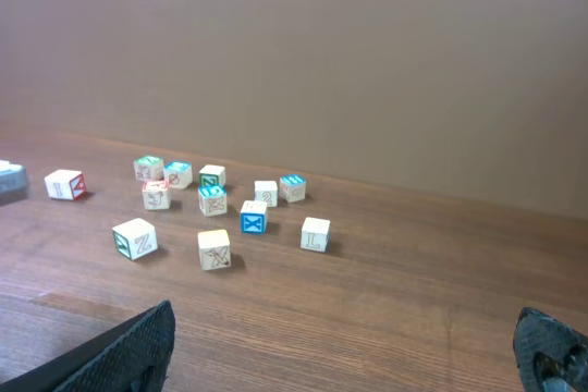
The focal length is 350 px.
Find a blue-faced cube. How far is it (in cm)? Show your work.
Pixel: (253, 213)
Edge pixels: (252, 232), (254, 200)
Size in the image = √((254 - 252)² + (232 - 200)²) = 32 px
Real size ≈ 4.0 cm
Distance = focal length × real size / size in the image = 350 × 4.0 / 32 = 43.8 cm
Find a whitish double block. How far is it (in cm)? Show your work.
Pixel: (134, 233)
Edge pixels: (115, 246), (155, 231)
Size in the image = √((155 - 115)² + (246 - 231)²) = 43 px
Real size ≈ 4.4 cm
Distance = focal length × real size / size in the image = 350 × 4.4 / 43 = 35.8 cm
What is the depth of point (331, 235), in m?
0.465
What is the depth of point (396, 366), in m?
0.297
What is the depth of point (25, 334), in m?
0.281
